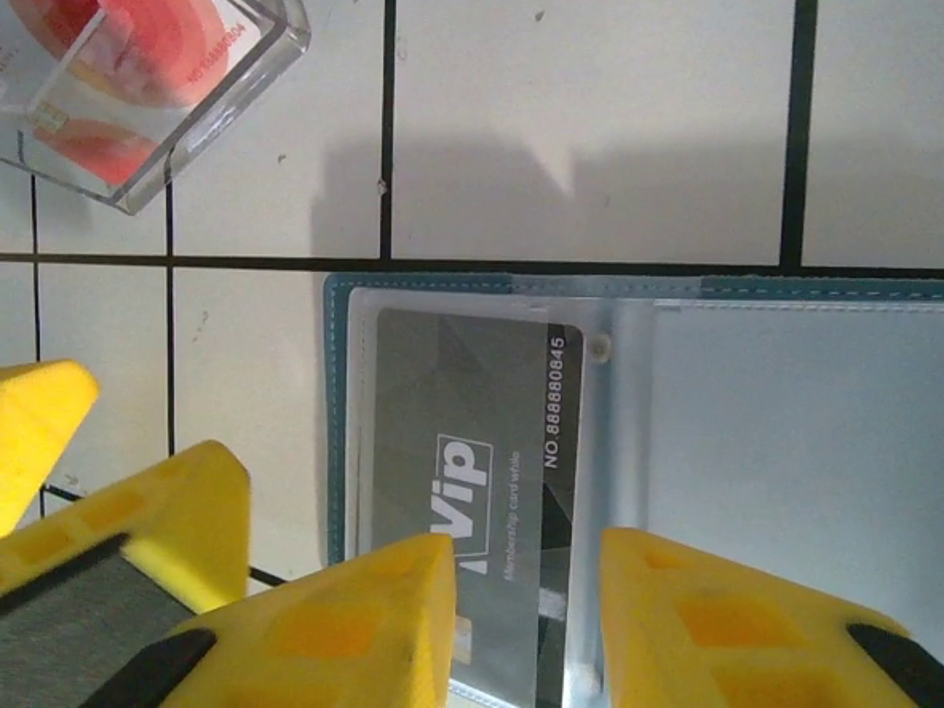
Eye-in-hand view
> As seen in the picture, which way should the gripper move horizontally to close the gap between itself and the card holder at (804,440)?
right
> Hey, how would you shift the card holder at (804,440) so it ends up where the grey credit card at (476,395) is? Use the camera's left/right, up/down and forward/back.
0.060 m to the left, 0.005 m up, 0.028 m forward
